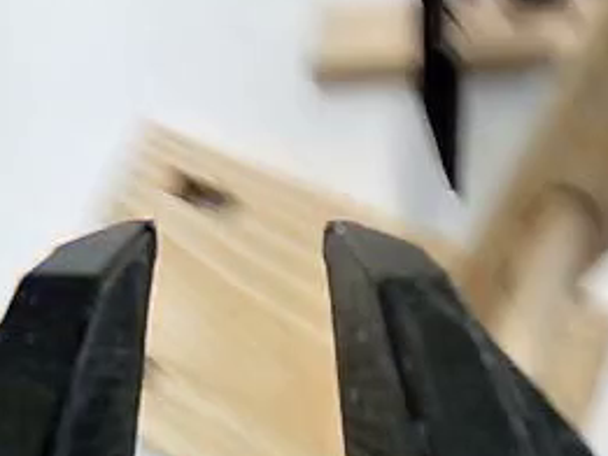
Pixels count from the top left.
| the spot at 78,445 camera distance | 6 centimetres. |
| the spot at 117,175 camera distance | 38 centimetres. |
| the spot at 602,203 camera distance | 20 centimetres. |
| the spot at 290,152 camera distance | 36 centimetres. |
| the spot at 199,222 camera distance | 36 centimetres. |
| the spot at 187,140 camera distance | 37 centimetres. |
